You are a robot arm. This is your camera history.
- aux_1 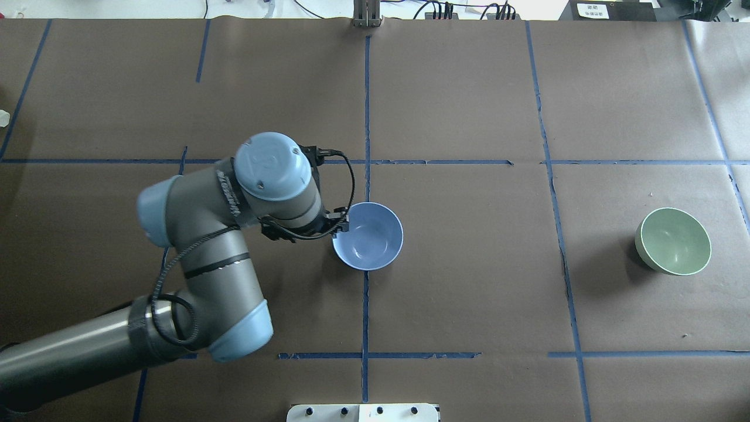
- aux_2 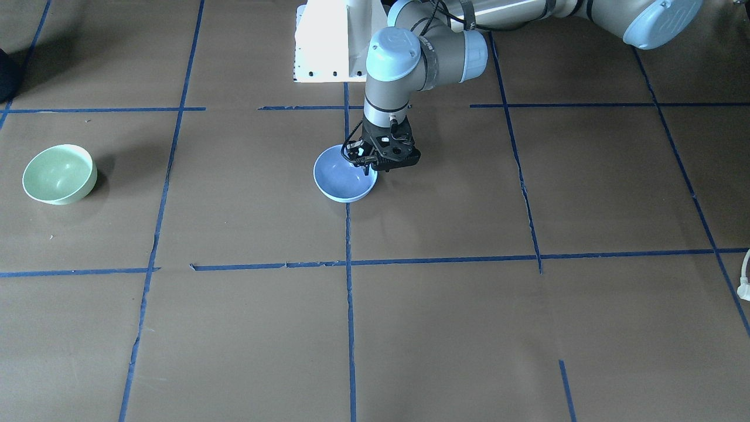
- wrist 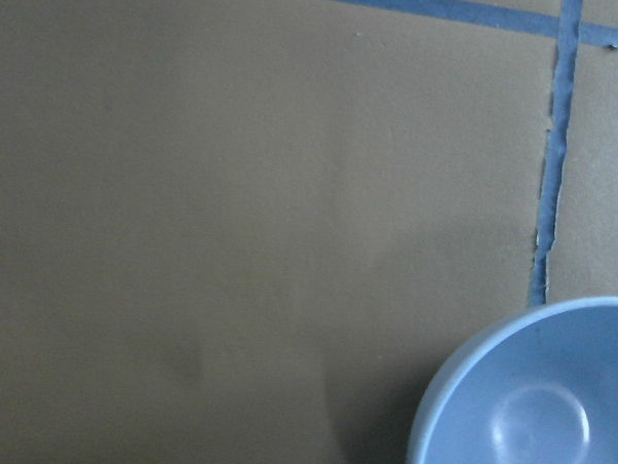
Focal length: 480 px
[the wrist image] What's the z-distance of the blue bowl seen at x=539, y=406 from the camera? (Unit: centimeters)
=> 19.4
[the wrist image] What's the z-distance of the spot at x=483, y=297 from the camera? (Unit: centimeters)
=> 20.3
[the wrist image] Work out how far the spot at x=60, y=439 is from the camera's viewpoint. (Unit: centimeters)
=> 19.0
